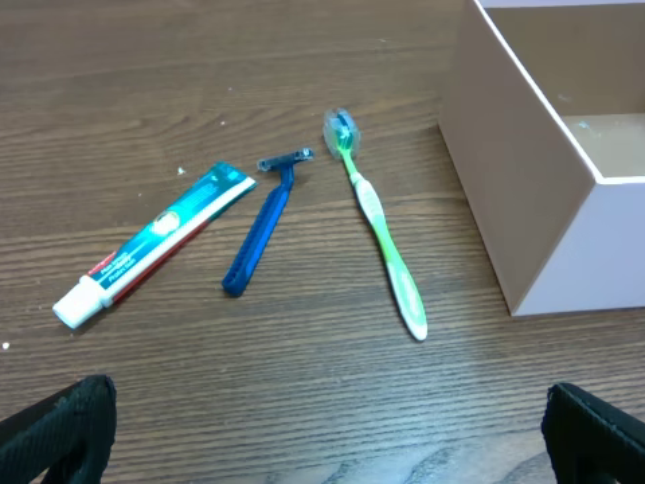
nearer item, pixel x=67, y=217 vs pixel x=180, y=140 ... Pixel x=67, y=217
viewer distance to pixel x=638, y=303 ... 238 millimeters
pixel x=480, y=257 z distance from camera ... 269 millimeters
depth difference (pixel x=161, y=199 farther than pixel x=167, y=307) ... 56 millimeters
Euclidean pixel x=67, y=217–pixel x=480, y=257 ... 273 millimeters
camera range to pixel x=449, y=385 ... 217 millimeters
